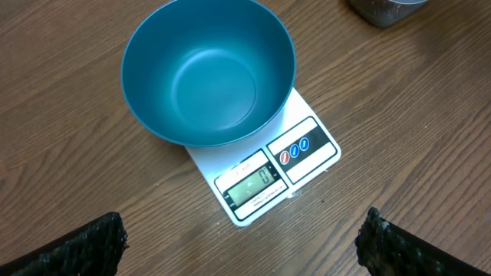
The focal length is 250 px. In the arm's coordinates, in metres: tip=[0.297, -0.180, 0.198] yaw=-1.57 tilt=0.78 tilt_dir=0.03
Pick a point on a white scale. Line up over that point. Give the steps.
White scale: pixel (256, 169)
Spot straight below the gripper: (250, 223)
Offset right in the picture: about 0.007 m
Offset up in the picture: about 0.059 m
Picture right, in the arm's axes = (cos(yaw), sin(yaw)) = (cos(-1.57), sin(-1.57)) = (0.001, -1.000)
Picture up, in the arm's axes = (-sin(yaw), cos(yaw)) = (1.000, 0.001)
Move = offset right * picture right + offset up * picture up = 0.007 * (0.001, -1.000) + 0.059 * (1.000, 0.001) = (0.059, -0.007) m
Goal = tip + move = (0.297, -0.180) + (0.059, -0.007) = (0.356, -0.187) m
Distance to move = sqrt(0.059^2 + (-0.007)^2) = 0.059 m
Lined up to begin with (within 0.02 m)? 0.059 >= 0.02, so no
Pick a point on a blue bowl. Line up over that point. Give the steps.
Blue bowl: pixel (209, 66)
Spot straight below the gripper: (250, 223)
Offset right in the picture: about -0.051 m
Offset up in the picture: about 0.183 m
Picture right, in the arm's axes = (cos(yaw), sin(yaw)) = (cos(-1.57), sin(-1.57)) = (0.001, -1.000)
Picture up, in the arm's axes = (-sin(yaw), cos(yaw)) = (1.000, 0.001)
Move = offset right * picture right + offset up * picture up = -0.051 * (0.001, -1.000) + 0.183 * (1.000, 0.001) = (0.183, 0.051) m
Goal = tip + move = (0.297, -0.180) + (0.183, 0.051) = (0.480, -0.129) m
Distance to move = sqrt(0.183^2 + 0.051^2) = 0.190 m
Lined up to begin with (within 0.02 m)? 0.190 >= 0.02, so no
